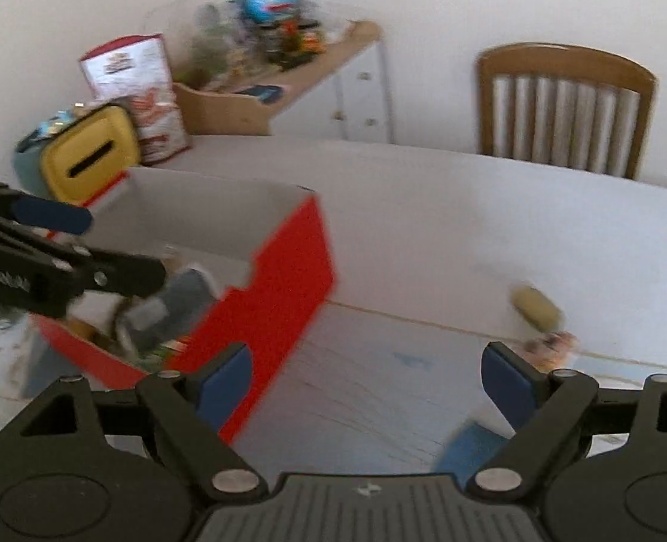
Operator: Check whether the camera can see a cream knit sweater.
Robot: no
Operator: Which is farther from the spot the photo was taken from, the spot at (351, 366) or the spot at (80, 5)? Use a full sentence.
Robot: Comparing how far the spot at (351, 366) and the spot at (80, 5) are from the camera, the farther is the spot at (80, 5).
